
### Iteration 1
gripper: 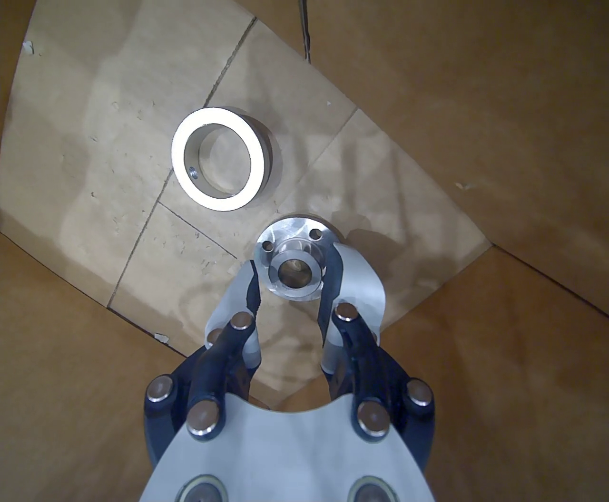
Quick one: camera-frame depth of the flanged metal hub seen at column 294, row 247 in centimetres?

I'd estimate 13.2 centimetres.

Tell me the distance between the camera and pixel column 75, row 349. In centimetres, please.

I'd estimate 15.2 centimetres.

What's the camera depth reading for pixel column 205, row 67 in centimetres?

11.5 centimetres, roughly.

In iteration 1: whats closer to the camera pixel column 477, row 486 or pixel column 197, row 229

Pixel column 477, row 486 is closest.


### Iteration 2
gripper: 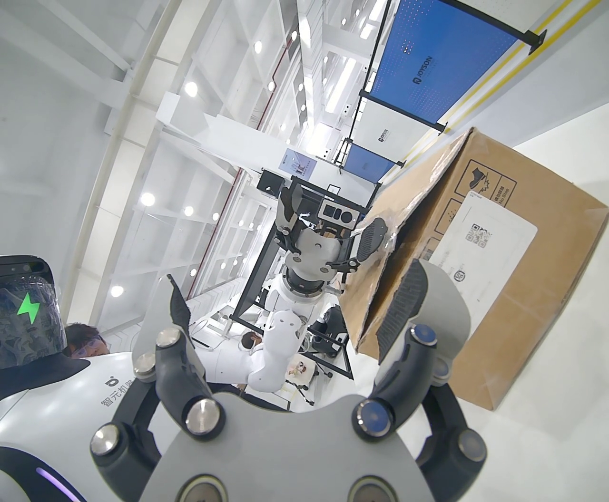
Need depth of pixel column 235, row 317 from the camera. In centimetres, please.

108.5 centimetres or so.

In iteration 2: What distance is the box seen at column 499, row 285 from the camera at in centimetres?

Depth: 20.9 centimetres.

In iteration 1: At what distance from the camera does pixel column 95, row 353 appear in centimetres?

It's 15.9 centimetres away.

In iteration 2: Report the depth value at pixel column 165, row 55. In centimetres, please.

About 313.2 centimetres from the camera.

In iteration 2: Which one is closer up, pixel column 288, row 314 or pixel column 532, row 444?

pixel column 532, row 444

